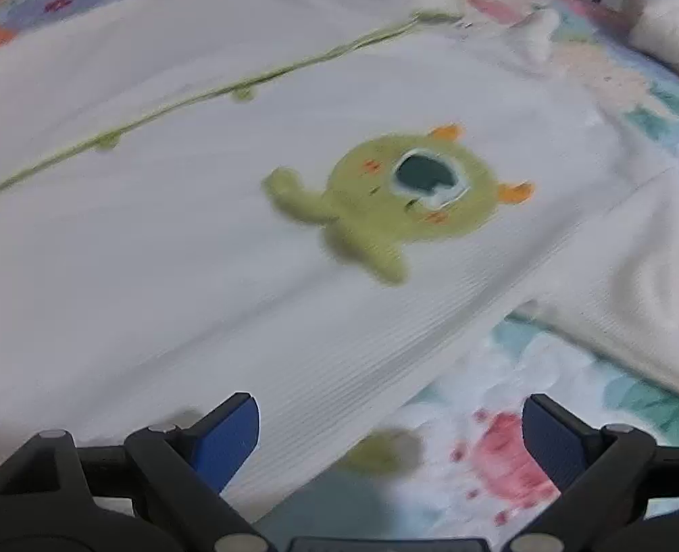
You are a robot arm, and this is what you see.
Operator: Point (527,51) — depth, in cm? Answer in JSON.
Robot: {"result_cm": 44.1}
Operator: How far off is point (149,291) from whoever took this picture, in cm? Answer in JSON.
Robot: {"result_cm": 23.1}
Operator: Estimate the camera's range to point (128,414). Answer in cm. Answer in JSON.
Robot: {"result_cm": 18.8}
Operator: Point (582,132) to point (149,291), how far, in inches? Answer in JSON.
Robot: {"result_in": 13.7}
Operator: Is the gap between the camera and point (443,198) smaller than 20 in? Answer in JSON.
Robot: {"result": true}
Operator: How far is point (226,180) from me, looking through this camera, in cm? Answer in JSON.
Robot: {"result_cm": 28.8}
